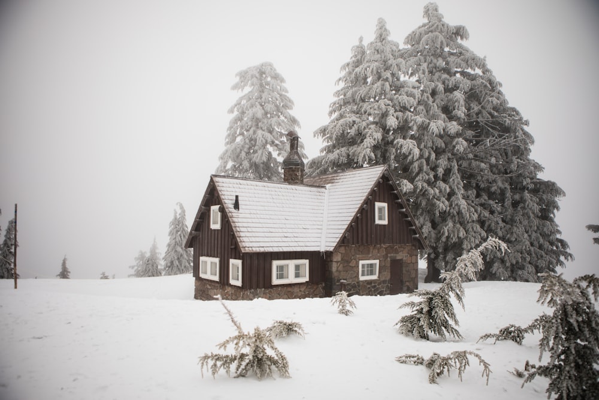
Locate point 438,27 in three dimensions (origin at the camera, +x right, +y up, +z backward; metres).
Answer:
(9.59, 11.89, -22.83)

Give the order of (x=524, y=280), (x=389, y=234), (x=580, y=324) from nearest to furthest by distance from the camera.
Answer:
(x=580, y=324)
(x=389, y=234)
(x=524, y=280)

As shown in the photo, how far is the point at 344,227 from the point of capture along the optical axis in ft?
51.0

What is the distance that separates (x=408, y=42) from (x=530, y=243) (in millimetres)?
16319

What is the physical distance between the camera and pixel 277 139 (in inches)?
983

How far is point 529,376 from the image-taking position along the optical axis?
4.96 metres

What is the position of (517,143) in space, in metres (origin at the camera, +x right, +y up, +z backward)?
(14.20, 3.71, -21.52)

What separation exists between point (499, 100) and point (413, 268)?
13.7 metres

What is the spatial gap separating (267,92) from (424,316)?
70.7 feet

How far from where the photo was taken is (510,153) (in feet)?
72.8

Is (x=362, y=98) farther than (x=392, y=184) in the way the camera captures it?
Yes

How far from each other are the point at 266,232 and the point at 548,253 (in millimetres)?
19055

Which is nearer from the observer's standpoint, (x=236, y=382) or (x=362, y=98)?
(x=236, y=382)

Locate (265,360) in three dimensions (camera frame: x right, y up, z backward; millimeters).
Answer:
(-539, -2501, -5160)

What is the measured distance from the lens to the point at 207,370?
16.2 feet

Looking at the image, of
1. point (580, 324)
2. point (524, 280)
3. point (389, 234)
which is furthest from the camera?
point (524, 280)

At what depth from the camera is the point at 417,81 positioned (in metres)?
23.4

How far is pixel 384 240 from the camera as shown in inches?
675

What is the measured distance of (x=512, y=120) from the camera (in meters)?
22.0

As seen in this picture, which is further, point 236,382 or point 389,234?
point 389,234

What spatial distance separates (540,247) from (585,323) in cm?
2014

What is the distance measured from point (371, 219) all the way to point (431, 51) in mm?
14325

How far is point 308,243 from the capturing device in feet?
50.3
